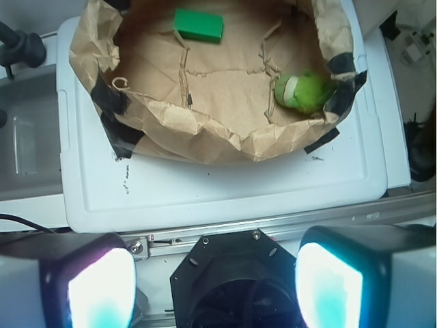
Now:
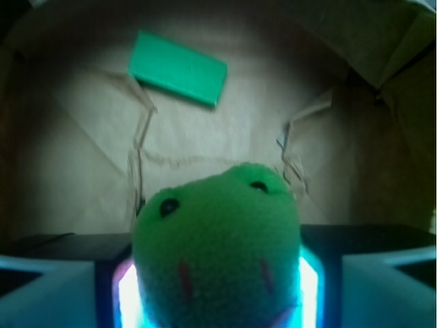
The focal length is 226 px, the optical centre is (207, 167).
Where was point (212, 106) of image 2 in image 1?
[219, 41]
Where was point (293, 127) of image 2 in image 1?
[264, 42]
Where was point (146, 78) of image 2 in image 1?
[183, 30]
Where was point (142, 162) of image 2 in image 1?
[186, 76]
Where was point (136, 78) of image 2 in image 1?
[178, 31]
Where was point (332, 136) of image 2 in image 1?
[289, 46]
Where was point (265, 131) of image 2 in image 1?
[251, 50]
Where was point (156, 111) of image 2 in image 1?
[189, 49]
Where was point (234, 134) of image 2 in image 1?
[234, 54]
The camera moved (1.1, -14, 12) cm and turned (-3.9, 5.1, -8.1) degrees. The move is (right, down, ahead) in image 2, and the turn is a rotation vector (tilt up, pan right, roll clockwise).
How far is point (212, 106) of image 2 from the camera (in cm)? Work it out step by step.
In image 1: (219, 41)
Lens distortion: small
With the camera's turn undone = (219, 41) rotated by (3.9, -5.1, 8.1) degrees = (218, 22)
Disparity in y = 22 - 106 = -84 px
Pixels from centre = 22 - 167 = -145 px
Depth = (focal length * move down - pixels from centre * move ahead) / disparity = (226 * (-14) - (-145) * 12) / (-84) = (-3164 - (-1740)) / (-84) = -1424 / (-84) = 17.0 cm
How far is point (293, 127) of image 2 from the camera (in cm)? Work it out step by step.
In image 1: (264, 42)
Lens distortion: small
With the camera's turn undone = (264, 42) rotated by (3.9, -5.1, 8.1) degrees = (263, 32)
Disparity in y = 32 - 127 = -95 px
Pixels from centre = 32 - 167 = -135 px
Depth = (focal length * move down - pixels from centre * move ahead) / disparity = (226 * (-14) - (-135) * 12) / (-95) = (-3164 - (-1620)) / (-95) = -1544 / (-95) = 16.3 cm
